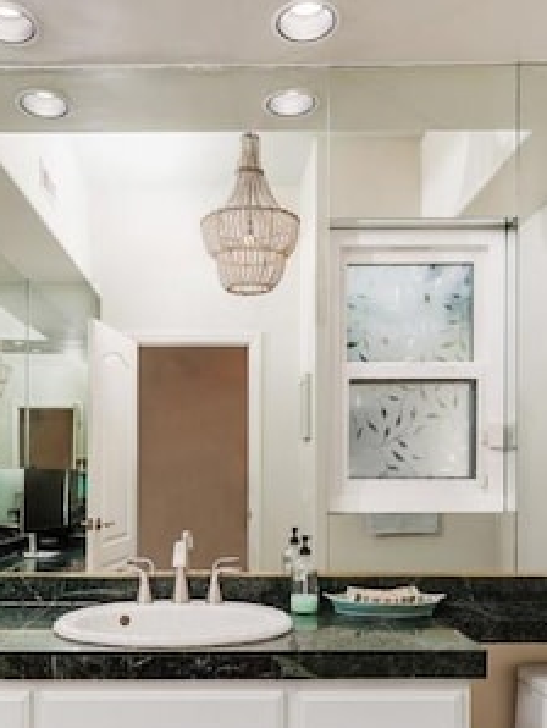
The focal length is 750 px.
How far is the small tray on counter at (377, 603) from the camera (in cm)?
204.9
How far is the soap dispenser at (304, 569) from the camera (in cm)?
211.5
